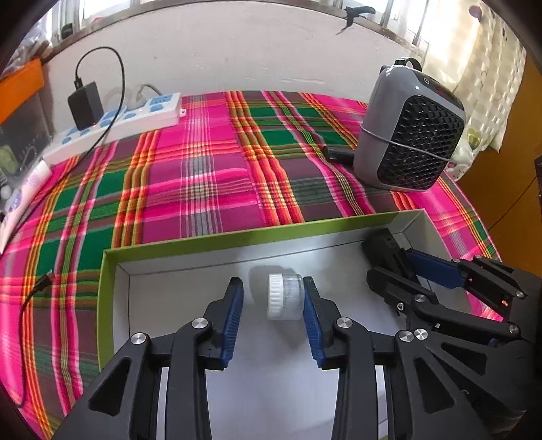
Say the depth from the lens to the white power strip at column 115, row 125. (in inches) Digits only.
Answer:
7.7
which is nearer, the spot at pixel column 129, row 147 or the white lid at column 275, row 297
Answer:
white lid at column 275, row 297
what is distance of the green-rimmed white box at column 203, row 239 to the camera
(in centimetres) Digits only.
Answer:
10.8
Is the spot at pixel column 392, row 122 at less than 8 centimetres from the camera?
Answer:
No
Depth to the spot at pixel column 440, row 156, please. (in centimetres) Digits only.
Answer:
15.1
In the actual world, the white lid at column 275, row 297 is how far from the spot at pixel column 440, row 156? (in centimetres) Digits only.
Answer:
21.0
